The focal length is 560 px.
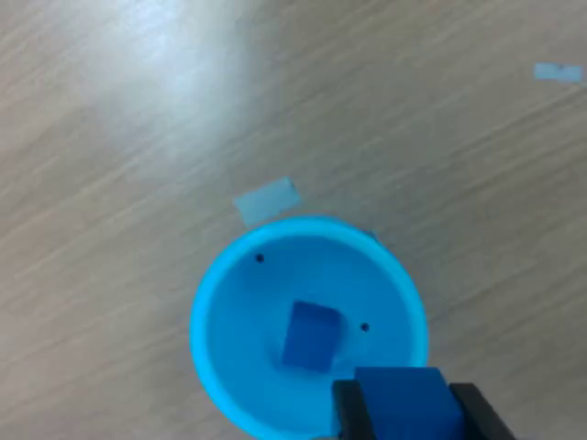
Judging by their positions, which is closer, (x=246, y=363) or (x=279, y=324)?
(x=246, y=363)

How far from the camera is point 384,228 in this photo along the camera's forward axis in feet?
0.980

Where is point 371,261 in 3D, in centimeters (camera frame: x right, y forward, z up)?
(3.2, 22.9, -1.6)

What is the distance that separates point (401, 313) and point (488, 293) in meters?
0.081

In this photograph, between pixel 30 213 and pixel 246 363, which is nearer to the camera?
pixel 246 363

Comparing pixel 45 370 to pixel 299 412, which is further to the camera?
pixel 45 370

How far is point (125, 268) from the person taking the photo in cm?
31.2

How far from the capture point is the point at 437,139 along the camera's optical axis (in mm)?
289

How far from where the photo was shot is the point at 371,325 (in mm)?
297

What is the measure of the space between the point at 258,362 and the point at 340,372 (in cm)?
4.3

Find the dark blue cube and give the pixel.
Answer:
(407, 403)

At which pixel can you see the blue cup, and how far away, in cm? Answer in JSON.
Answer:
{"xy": [243, 339], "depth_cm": 27.6}

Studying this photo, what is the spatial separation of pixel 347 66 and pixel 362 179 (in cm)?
5.8

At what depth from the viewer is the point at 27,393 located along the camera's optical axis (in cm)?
32.8

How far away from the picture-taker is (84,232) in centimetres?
31.0

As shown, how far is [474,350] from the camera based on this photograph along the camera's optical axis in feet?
1.003

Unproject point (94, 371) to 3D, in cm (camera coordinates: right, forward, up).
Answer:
(-11.3, 32.3, -8.6)

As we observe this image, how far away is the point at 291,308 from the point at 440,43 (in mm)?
156

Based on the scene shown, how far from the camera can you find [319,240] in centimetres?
29.5
